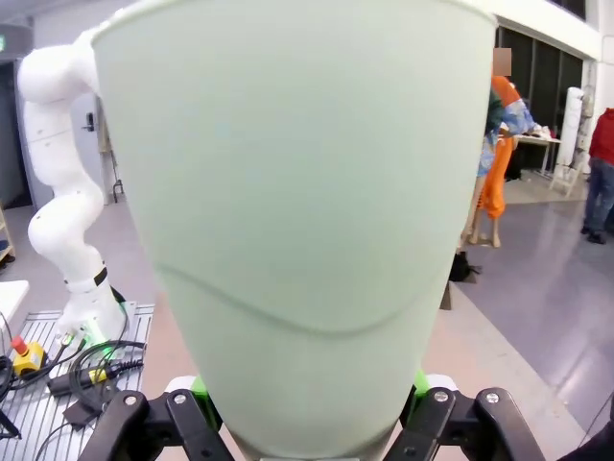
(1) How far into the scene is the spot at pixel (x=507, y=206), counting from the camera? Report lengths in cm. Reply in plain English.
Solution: In this image, the depth of the spot at pixel (x=507, y=206) is roughly 353.7 centimeters.
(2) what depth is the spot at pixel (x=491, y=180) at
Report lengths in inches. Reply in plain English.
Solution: The distance from the camera to the spot at pixel (x=491, y=180) is 94.9 inches.
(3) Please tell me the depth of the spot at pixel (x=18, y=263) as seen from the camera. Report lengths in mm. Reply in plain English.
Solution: The camera is separated from the spot at pixel (x=18, y=263) by 2251 millimeters.
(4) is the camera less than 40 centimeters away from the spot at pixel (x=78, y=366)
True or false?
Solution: false
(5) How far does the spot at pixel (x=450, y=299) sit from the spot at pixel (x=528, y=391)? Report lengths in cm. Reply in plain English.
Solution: distance from the spot at pixel (x=528, y=391) to the spot at pixel (x=450, y=299) is roughly 81.5 centimeters
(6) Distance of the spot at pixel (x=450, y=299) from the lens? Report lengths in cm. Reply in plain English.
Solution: Relative to the camera, the spot at pixel (x=450, y=299) sits at a depth of 207.7 centimeters.
